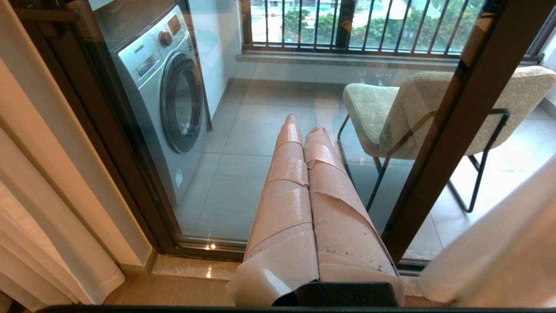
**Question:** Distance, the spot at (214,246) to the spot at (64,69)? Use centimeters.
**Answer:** 95.3 centimeters

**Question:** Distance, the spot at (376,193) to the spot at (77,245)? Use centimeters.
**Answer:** 111.0 centimeters

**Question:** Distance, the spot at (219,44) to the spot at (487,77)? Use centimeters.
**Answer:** 62.4 centimeters

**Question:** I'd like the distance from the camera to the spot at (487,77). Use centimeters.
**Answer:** 61.6 centimeters

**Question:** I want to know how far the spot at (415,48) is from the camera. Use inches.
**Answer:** 24.9 inches

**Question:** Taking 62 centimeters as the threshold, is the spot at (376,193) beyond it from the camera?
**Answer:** Yes

